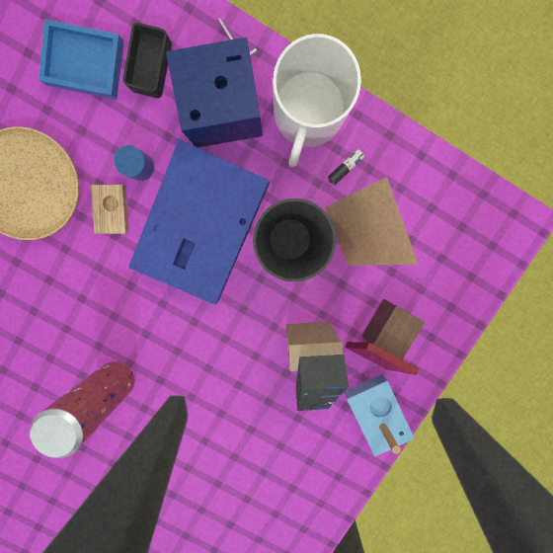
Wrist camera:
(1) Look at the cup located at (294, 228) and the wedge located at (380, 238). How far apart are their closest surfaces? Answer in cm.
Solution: around 3.0 centimeters
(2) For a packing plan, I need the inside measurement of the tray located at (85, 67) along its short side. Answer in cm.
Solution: around 5.8 centimeters
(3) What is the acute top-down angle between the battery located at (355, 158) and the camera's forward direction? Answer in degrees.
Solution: around 50 deg
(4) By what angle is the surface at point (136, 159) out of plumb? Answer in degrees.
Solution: around 90 deg
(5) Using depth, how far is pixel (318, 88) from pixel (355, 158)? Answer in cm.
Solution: around 9.9 centimeters
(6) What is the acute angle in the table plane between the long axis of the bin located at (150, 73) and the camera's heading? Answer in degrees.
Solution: around 16 deg
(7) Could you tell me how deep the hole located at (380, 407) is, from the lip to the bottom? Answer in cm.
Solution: around 0.7 centimeters
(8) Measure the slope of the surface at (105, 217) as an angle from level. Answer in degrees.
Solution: around 0 deg
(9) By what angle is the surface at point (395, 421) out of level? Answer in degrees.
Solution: around 0 deg
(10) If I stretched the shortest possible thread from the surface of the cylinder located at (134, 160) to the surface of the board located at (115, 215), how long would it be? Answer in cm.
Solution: around 1.3 centimeters
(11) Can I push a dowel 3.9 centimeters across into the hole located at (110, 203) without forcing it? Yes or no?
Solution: no
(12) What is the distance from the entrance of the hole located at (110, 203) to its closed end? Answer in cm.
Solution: around 0.8 centimeters
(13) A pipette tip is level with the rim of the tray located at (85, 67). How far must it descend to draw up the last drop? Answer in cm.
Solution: around 0.8 centimeters
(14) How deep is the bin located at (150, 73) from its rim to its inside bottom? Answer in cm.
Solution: around 1.7 centimeters
